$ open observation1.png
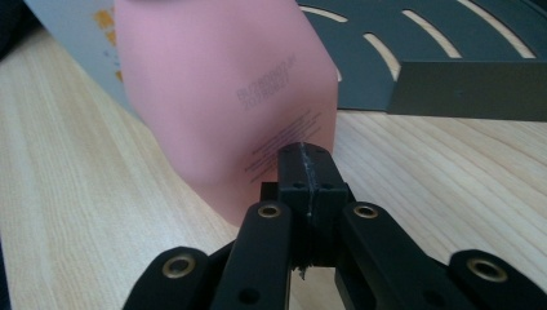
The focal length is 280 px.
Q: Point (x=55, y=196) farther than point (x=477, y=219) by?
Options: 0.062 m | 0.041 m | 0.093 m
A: 0.041 m
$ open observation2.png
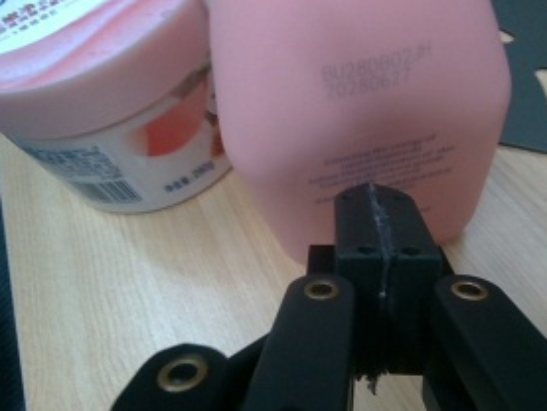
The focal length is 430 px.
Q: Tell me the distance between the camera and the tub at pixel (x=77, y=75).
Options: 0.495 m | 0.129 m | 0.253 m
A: 0.129 m
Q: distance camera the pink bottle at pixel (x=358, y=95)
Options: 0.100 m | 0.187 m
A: 0.100 m
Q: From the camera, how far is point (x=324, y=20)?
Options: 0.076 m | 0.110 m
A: 0.076 m
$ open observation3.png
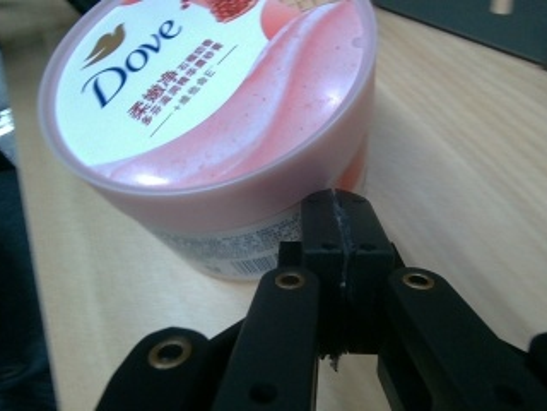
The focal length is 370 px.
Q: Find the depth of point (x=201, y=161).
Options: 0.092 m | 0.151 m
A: 0.092 m
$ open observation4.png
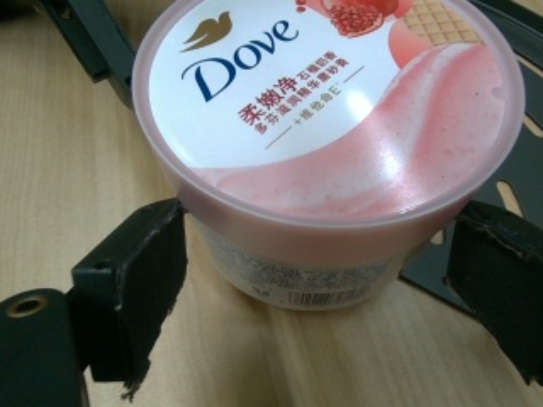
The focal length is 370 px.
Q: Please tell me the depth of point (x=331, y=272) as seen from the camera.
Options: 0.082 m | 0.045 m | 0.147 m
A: 0.082 m
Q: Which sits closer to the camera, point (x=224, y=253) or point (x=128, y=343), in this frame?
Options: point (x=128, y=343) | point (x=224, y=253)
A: point (x=128, y=343)
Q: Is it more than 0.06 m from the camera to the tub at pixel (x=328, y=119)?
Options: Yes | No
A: Yes
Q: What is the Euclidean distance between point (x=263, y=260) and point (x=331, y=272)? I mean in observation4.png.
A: 0.015 m
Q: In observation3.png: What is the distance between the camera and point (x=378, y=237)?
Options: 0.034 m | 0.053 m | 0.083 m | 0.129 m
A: 0.083 m
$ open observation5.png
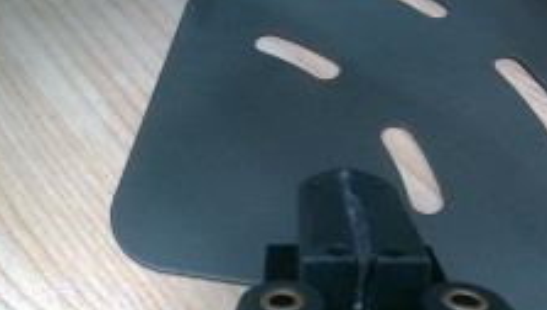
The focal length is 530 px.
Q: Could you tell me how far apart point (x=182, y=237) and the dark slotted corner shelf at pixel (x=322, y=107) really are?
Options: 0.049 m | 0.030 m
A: 0.049 m
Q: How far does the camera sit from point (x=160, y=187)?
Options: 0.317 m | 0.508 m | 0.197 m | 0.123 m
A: 0.123 m
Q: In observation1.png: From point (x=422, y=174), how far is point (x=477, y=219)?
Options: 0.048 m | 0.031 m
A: 0.031 m
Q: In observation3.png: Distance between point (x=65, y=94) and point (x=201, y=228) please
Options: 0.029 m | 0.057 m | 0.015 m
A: 0.057 m
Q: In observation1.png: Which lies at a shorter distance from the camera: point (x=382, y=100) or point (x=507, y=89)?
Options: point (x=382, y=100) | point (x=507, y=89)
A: point (x=507, y=89)
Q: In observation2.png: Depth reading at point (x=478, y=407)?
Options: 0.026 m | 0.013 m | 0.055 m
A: 0.055 m
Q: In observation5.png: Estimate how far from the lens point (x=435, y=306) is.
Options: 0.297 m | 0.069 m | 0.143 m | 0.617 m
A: 0.069 m
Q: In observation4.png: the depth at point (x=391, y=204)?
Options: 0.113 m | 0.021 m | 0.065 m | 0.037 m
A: 0.065 m
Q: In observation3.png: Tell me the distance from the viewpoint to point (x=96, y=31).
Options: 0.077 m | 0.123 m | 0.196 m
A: 0.123 m
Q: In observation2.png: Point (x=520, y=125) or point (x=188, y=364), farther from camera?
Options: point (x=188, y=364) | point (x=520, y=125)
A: point (x=520, y=125)
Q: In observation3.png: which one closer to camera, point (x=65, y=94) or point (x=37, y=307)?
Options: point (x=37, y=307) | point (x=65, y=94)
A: point (x=65, y=94)
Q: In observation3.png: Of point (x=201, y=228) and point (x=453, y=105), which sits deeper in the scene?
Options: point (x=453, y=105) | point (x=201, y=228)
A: point (x=453, y=105)
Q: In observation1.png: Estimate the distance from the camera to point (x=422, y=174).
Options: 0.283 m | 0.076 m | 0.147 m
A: 0.147 m
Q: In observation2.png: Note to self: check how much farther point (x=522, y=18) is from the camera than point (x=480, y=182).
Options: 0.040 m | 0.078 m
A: 0.078 m
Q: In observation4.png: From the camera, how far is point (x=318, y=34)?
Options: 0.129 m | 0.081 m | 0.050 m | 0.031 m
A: 0.081 m
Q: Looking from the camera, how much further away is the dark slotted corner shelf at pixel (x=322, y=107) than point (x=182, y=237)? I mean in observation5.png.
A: 0.021 m
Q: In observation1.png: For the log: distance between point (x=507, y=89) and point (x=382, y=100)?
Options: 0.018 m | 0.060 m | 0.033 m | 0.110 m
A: 0.060 m
